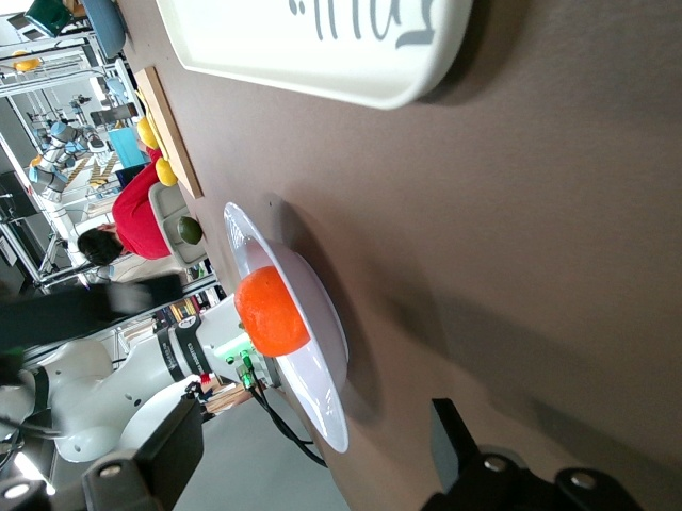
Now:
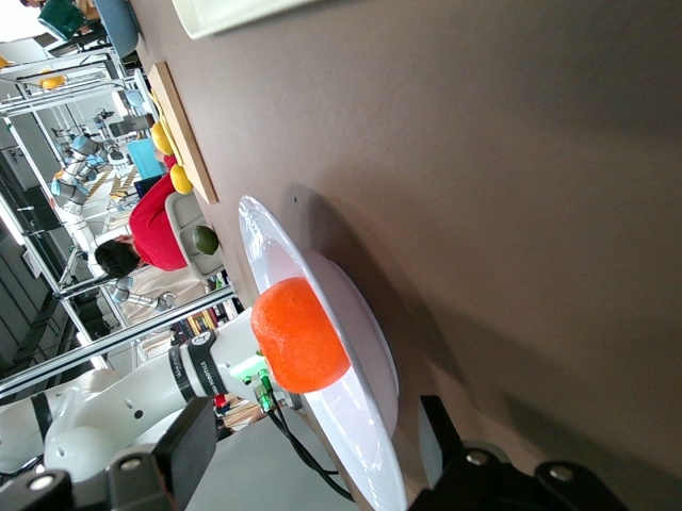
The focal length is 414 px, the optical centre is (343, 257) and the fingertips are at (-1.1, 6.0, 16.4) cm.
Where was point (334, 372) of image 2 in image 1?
[299, 339]
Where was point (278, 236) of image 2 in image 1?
[254, 235]
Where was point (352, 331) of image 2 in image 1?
[310, 309]
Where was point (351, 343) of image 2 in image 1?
[309, 318]
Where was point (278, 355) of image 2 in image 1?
[255, 325]
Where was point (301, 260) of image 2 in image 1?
[271, 254]
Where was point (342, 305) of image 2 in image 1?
[303, 289]
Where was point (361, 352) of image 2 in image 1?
[317, 326]
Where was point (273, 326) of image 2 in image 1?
[251, 303]
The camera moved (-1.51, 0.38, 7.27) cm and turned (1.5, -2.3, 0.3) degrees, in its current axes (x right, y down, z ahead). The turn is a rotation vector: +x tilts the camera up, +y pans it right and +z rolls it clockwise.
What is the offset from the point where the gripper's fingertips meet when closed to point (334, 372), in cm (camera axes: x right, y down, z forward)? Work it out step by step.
Same point in image 1: (299, 339)
Lens distortion: small
With the camera's turn undone = (299, 339) rotated by (-1.5, 2.3, -0.3) degrees = (316, 350)
Shift in y = 350 - 372 = -22 px
Pixels from centre = 350 - 257 = 93 px
Depth = (focal length * move down - pixels from centre * move ahead) / shift = (414 * 0.38 - 93 * 7.27) / (-22) = (157.32 - 676.11) / (-22) = -518.79 / (-22) = 23.6 cm
Right of the camera = (x - centre x) * depth / focal length = (334 - 343) * 23.6 / 414 = -0.5 cm
Down from the camera = (y - centre y) * depth / focal length = (372 - 257) * 23.6 / 414 = 6.6 cm
From the fingertips = (right, down, depth) - fingertips = (-0.5, 6.6, 23.6) - (-1.1, 6.0, 16.4) = (0.6, 0.6, 7.2) cm
Would the fingertips close on that exact spot? no
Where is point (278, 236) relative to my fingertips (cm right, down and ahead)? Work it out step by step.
Same point in image 1: (254, 235)
Lens distortion: small
With the camera's turn undone = (254, 235) rotated by (-1.5, 2.3, -0.3) degrees = (271, 246)
Shift in y = 246 - 236 = 10 px
Pixels from centre = 246 - 257 = -11 px
Depth = (focal length * move down - pixels from centre * move ahead) / shift = (414 * 0.38 - (-11) * 7.27) / 10 = (157.32 - (-79.97)) / 10 = 237.29 / 10 = 23.7 cm
Right of the camera = (x - centre x) * depth / focal length = (278 - 343) * 23.7 / 414 = -3.7 cm
Down from the camera = (y - centre y) * depth / focal length = (236 - 257) * 23.7 / 414 = -1.2 cm
From the fingertips = (right, down, depth) - fingertips = (-3.7, -1.2, 23.7) - (-1.1, 6.0, 16.4) = (-2.6, -7.2, 7.3) cm
Would the fingertips close on that exact spot? no
